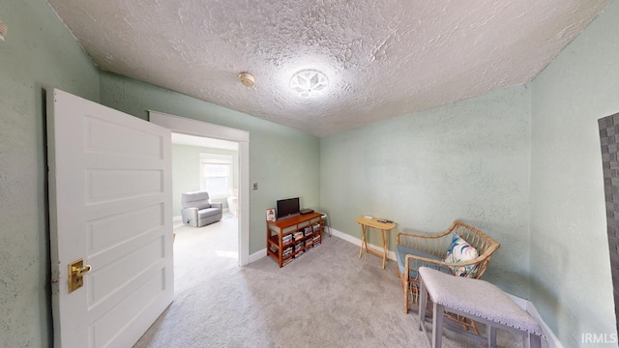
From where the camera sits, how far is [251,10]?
843 millimetres

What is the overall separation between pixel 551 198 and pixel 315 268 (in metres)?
2.38

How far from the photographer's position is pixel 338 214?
3.19 metres

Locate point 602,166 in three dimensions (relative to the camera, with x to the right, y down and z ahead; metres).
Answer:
(1.68, -0.04, 0.91)

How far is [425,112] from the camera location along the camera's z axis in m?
2.13

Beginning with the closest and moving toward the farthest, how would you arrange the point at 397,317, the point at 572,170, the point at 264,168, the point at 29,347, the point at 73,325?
the point at 29,347
the point at 73,325
the point at 572,170
the point at 397,317
the point at 264,168

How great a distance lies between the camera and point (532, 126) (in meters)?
1.49

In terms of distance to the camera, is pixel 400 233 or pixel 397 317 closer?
pixel 397 317

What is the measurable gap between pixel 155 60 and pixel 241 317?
2364mm

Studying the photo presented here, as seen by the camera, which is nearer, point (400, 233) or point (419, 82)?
point (419, 82)

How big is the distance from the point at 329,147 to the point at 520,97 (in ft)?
7.92

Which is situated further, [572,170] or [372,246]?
[372,246]

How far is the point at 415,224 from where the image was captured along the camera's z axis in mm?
2242

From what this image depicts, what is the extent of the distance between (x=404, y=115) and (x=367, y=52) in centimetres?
155

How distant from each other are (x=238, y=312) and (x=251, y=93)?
2.27 meters

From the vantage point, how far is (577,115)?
1.06m

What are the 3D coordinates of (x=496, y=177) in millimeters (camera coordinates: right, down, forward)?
(1985, 36, 1676)

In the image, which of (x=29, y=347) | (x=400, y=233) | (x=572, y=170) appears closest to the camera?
(x=29, y=347)

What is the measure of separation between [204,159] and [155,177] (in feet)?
13.3

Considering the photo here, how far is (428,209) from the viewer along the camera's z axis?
2125 millimetres

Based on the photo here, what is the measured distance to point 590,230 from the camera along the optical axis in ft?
3.22

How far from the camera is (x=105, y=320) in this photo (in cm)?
109

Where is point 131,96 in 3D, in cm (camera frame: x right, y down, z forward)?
(-169, -74, 150)
